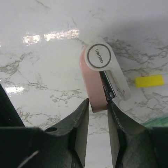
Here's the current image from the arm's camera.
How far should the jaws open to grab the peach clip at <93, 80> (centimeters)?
Roughly 3.5 cm
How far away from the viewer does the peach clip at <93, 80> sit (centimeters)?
Roughly 12.7 cm
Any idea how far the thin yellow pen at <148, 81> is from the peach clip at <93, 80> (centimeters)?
Roughly 7.1 cm
